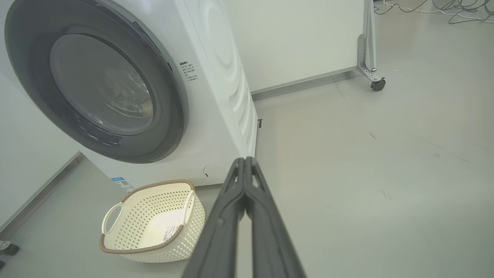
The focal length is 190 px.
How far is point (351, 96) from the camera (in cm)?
96.6
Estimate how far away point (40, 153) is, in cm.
114.4
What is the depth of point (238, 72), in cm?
74.1
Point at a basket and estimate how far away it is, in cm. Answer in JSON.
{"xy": [151, 236], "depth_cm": 67.8}
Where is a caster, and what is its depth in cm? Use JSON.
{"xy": [378, 85], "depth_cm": 91.5}
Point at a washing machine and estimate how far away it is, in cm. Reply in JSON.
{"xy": [127, 64], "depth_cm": 46.8}
